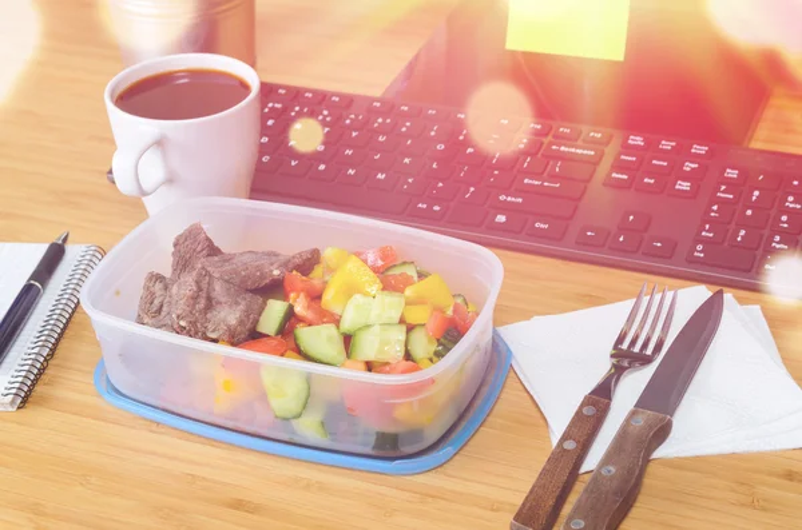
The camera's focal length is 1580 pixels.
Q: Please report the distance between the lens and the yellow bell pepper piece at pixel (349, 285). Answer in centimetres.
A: I'd estimate 81.9 cm.
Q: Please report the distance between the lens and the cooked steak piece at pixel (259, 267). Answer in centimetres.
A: I'd estimate 83.5 cm.
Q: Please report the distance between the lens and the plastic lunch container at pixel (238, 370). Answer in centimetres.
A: I'd estimate 78.2 cm.
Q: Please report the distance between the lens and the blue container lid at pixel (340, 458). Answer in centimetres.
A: I'd estimate 79.0 cm.
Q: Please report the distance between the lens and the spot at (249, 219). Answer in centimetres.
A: I'd estimate 91.1 cm.
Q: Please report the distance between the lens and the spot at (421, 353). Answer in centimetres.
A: I'd estimate 78.9 cm.
